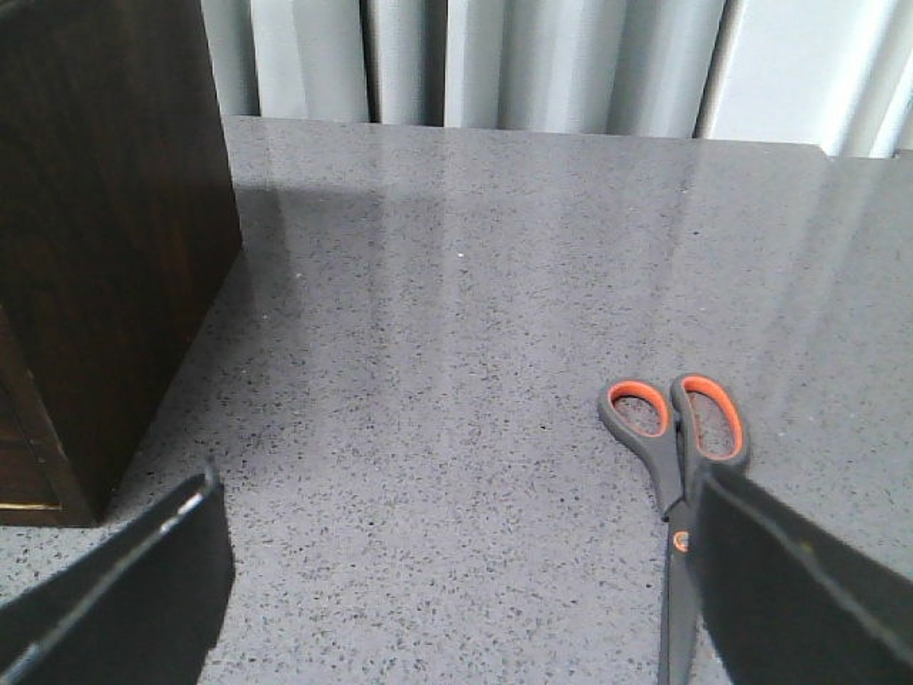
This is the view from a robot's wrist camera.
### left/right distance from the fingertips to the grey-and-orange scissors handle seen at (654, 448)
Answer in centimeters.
About 10.1 centimeters to the right, I think.

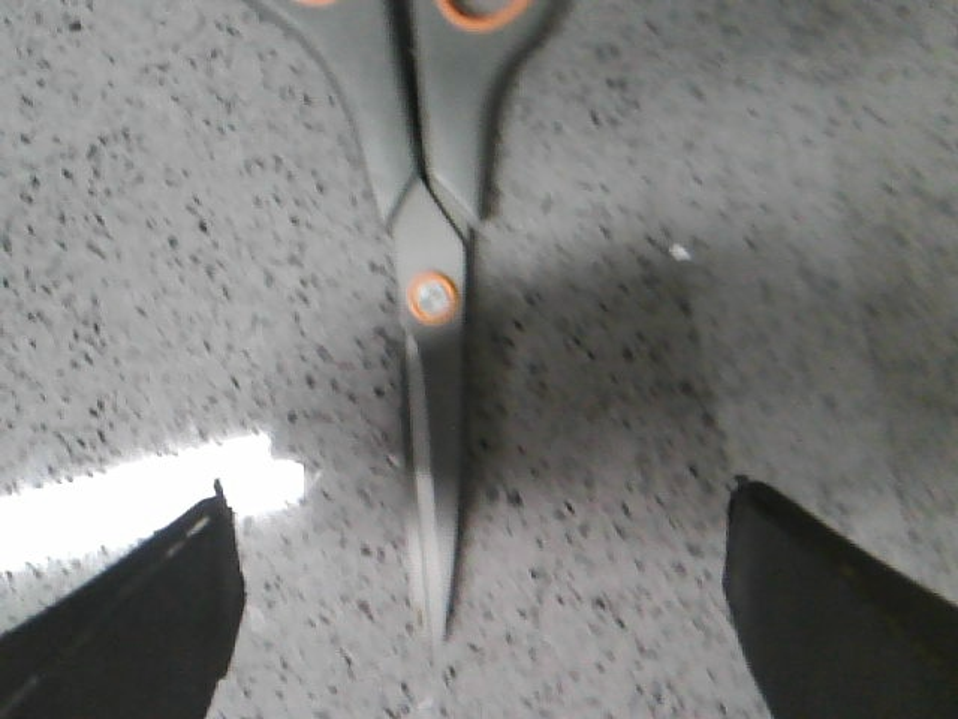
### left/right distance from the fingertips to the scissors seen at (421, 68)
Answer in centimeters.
About 1.3 centimeters to the left, I think.

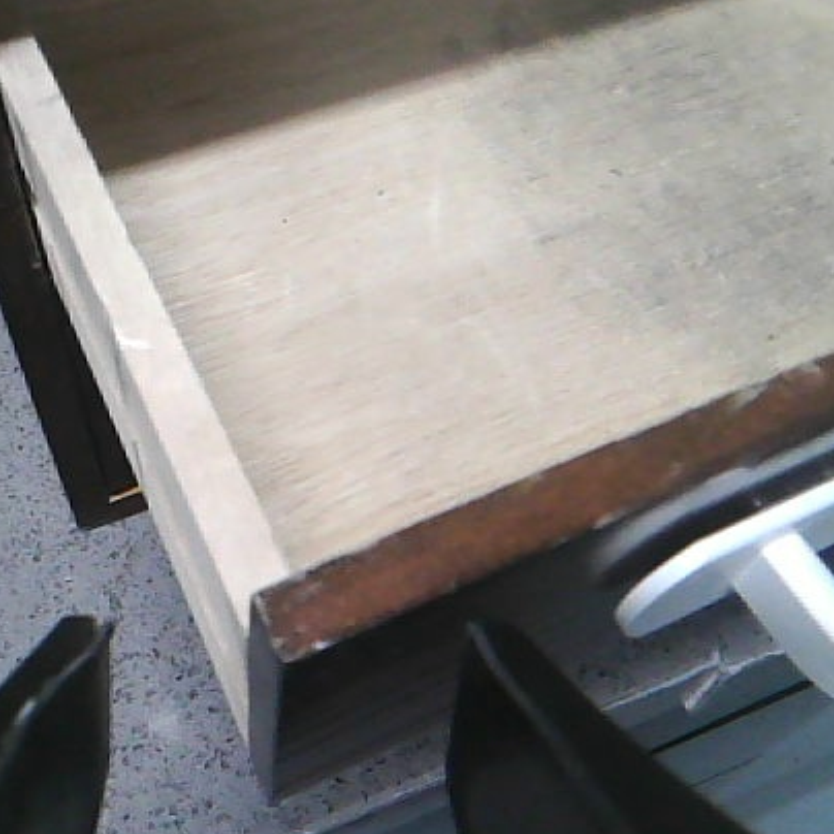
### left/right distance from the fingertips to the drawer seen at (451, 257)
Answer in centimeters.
About 4.1 centimeters to the right, I think.

